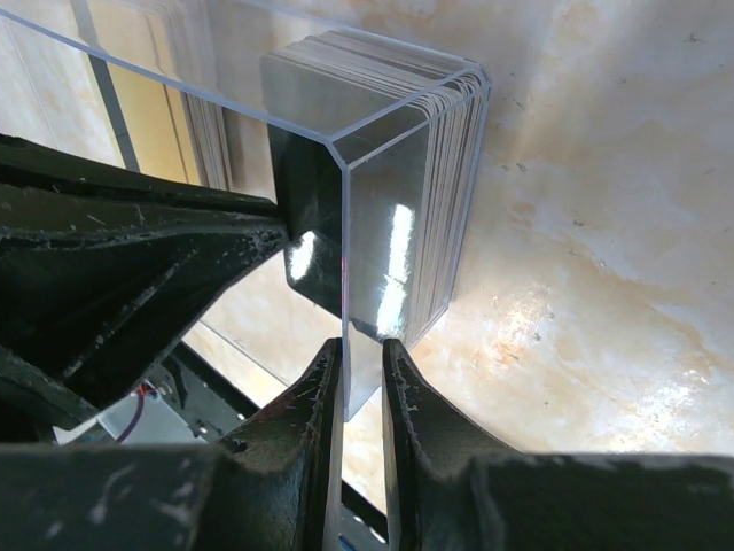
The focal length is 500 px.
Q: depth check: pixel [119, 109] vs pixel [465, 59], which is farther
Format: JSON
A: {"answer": "pixel [119, 109]"}
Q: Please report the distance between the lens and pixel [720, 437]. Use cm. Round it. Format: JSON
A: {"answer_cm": 14}
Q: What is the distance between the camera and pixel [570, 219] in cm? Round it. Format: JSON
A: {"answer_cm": 14}
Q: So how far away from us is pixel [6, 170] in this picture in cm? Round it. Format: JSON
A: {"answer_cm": 11}
